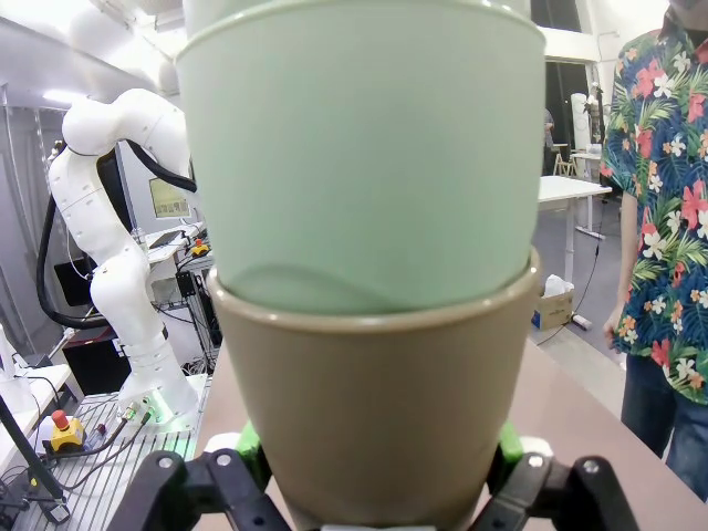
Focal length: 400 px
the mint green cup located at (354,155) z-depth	2 in
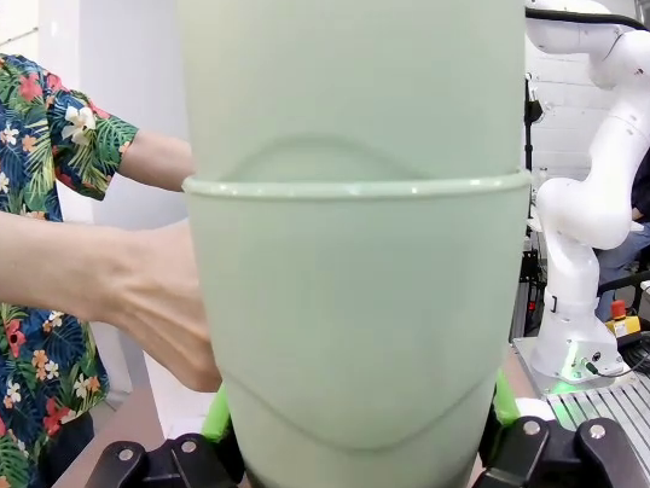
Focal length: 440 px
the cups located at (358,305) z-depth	3 in
